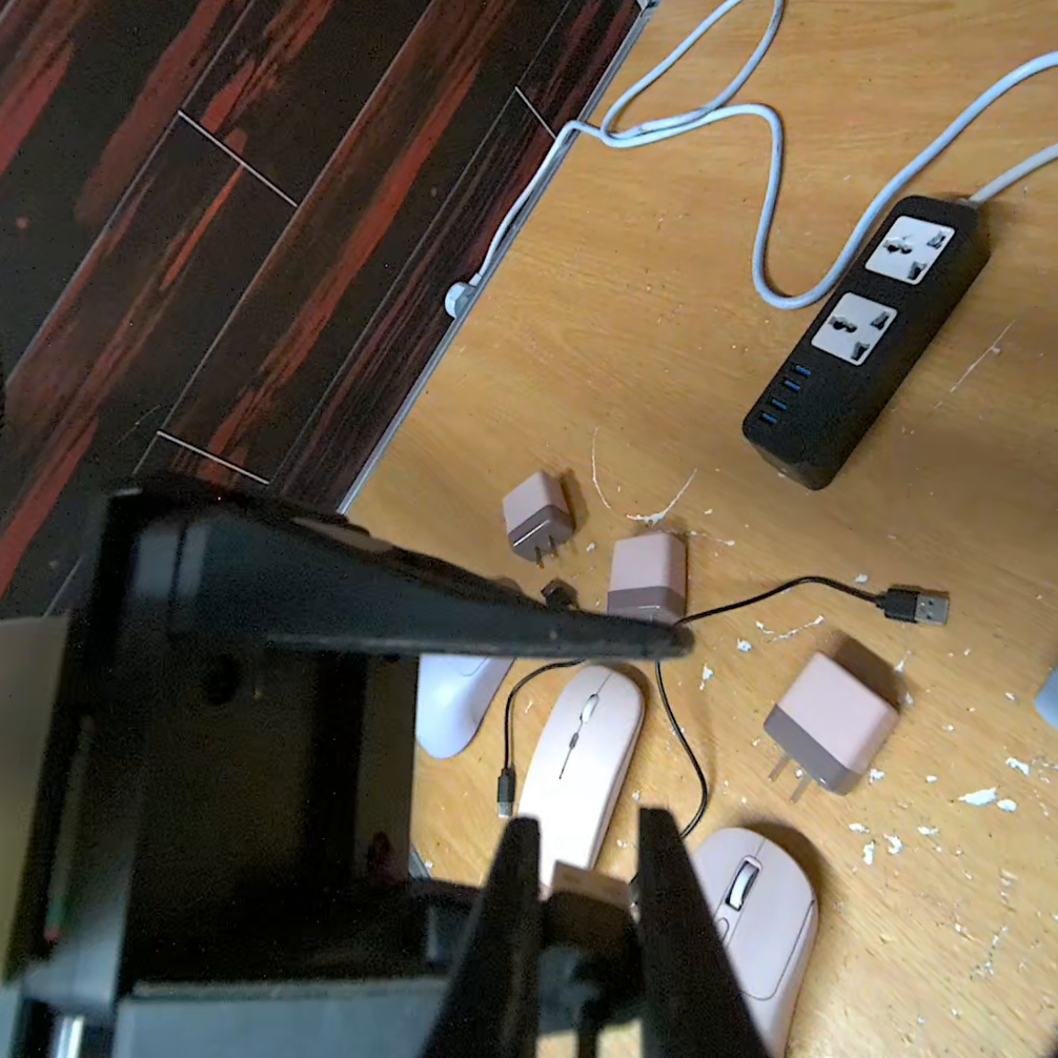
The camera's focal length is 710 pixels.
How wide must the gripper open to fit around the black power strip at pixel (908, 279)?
Best guess: 0.06 m.
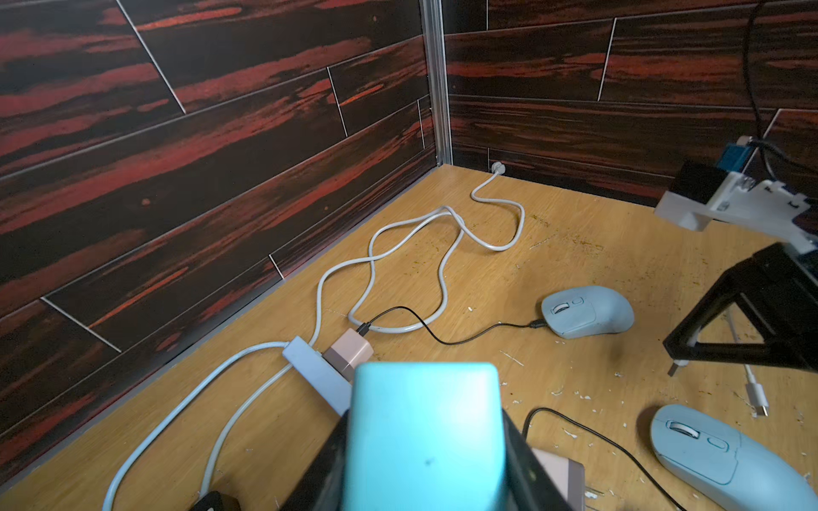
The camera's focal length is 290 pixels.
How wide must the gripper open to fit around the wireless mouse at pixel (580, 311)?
Best guess: 0.06 m.
